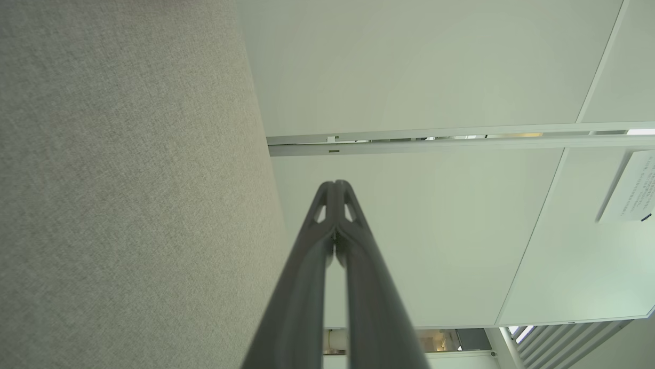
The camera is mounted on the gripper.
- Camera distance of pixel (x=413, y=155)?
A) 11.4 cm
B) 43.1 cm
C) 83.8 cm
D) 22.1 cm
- C) 83.8 cm
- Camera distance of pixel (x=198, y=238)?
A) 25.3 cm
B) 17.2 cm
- A) 25.3 cm
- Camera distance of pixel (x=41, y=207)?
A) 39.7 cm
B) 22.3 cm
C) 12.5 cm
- C) 12.5 cm
